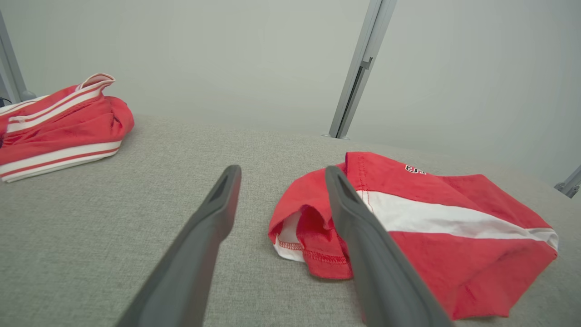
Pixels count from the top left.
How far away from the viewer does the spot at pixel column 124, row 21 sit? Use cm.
I'd say 56.9 cm.
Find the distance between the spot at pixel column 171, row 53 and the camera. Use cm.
Close to 61.6 cm.
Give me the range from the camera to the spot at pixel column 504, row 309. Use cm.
It's about 17.2 cm away.
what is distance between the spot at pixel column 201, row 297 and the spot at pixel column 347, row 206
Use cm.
roughly 5.4 cm
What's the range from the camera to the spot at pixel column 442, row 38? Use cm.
It's about 62.2 cm away.
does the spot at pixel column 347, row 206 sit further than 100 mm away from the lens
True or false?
false
